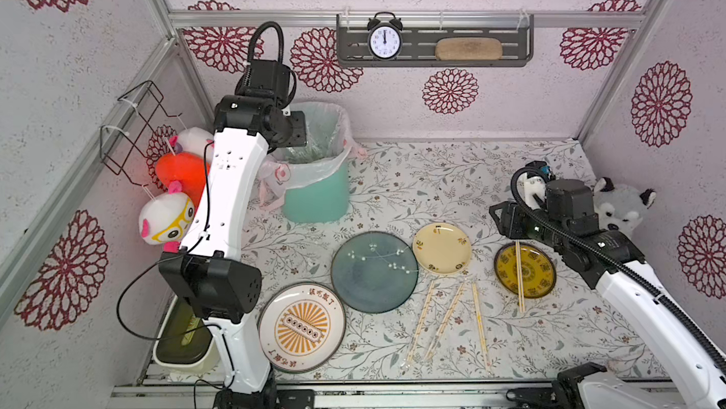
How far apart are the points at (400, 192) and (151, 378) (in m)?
0.735
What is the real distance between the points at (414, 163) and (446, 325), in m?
0.501
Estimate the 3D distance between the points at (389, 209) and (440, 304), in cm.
29.9
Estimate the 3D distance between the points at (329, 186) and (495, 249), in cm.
46.5
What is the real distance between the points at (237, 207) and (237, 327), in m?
0.180
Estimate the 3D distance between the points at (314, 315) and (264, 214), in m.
0.335
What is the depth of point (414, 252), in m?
0.967
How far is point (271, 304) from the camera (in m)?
0.878
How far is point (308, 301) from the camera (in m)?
0.895
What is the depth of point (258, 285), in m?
0.550
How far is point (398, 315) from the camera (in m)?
0.884
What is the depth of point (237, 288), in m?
0.486
